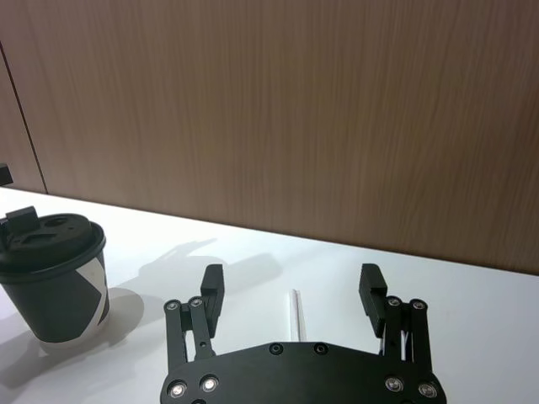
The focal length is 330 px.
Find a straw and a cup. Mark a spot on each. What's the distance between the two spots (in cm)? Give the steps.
Straw: at (296, 313), depth ≈ 33.8 cm
Cup: at (55, 283), depth ≈ 25.9 cm
Offset in the image plane ≈ 20.2 cm
Depth offset = 33.8 − 25.9 = 7.9 cm
Straight-line distance = √(offset in the image plane² + depth offset²) = √(20.2² + 7.9²) = 21.7 cm
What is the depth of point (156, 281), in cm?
38.8
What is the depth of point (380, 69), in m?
0.357
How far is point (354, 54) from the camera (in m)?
0.359
